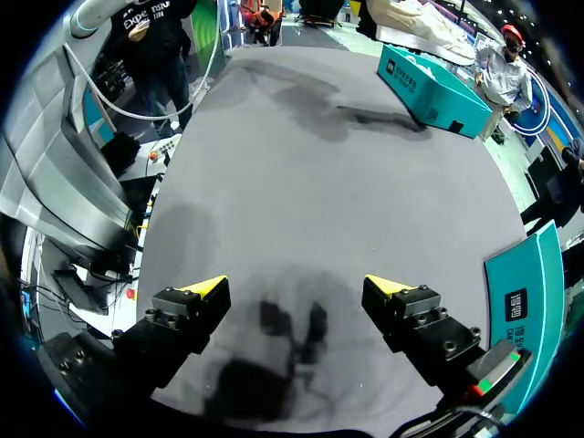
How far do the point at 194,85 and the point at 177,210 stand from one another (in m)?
2.622

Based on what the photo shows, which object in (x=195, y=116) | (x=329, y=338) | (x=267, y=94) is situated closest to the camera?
(x=329, y=338)

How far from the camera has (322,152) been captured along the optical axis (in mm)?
337

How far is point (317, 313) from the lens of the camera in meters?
0.211

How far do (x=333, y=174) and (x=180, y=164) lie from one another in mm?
287

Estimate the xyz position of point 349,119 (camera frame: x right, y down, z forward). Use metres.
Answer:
(0.121, -0.207, 0.396)

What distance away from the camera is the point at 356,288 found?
8.90 inches

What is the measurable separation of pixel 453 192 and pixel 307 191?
318mm

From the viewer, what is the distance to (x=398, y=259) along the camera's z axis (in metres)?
0.245

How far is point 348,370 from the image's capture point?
6.75 inches

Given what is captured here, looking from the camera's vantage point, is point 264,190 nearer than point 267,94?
Yes

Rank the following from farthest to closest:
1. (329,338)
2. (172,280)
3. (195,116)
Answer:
(195,116) → (172,280) → (329,338)

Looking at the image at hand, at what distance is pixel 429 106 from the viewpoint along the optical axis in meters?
0.368

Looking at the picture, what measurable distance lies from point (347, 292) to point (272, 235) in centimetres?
12.5

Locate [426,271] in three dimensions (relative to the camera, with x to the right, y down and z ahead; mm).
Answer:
(199, 94, 235)

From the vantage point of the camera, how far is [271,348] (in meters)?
0.187

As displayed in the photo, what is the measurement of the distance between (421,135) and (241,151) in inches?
17.04

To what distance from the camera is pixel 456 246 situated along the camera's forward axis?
0.253 meters

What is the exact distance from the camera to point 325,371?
0.564 feet

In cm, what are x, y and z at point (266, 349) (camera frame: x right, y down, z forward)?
(-3.5, 16.9, 18.6)

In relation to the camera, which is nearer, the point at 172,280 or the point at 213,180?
the point at 172,280

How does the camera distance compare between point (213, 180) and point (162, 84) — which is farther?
point (162, 84)

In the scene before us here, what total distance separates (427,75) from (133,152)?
3.702 feet
